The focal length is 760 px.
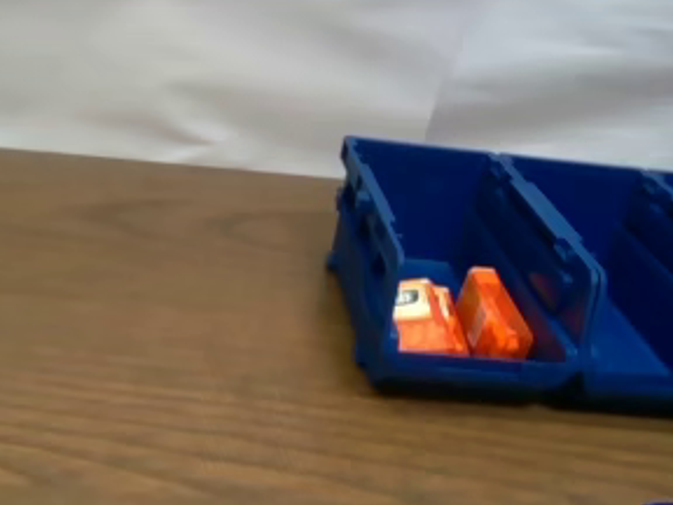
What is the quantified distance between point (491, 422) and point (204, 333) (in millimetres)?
157

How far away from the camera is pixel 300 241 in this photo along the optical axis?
535 millimetres

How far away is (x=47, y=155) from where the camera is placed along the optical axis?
58.3 cm

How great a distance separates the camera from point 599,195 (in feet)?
1.75

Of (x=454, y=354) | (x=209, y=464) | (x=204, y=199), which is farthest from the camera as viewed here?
(x=204, y=199)

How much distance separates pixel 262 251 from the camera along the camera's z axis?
20.23 inches

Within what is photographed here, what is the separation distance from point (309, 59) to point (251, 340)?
0.25m

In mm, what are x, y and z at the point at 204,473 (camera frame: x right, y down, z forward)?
(-58, 98, 327)

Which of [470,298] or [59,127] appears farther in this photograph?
[59,127]

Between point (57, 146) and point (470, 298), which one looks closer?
point (470, 298)

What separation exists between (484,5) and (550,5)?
0.05 meters

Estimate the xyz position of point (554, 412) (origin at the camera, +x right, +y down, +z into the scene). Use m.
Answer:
(0.112, 0.085, 0.423)

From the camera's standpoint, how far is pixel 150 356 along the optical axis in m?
0.39

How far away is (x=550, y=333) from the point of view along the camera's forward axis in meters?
0.41

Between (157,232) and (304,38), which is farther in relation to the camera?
(304,38)

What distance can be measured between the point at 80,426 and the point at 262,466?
0.283 feet

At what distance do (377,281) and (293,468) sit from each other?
0.11 m

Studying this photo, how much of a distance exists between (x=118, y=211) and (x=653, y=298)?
0.35 meters

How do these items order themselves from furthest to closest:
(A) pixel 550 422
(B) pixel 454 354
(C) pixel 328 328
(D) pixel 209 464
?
1. (C) pixel 328 328
2. (A) pixel 550 422
3. (B) pixel 454 354
4. (D) pixel 209 464

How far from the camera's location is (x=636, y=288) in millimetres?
515

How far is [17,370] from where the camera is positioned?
35.8 cm

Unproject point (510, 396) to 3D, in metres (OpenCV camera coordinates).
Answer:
(0.089, 0.076, 0.418)

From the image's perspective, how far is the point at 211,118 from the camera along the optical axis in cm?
59.5
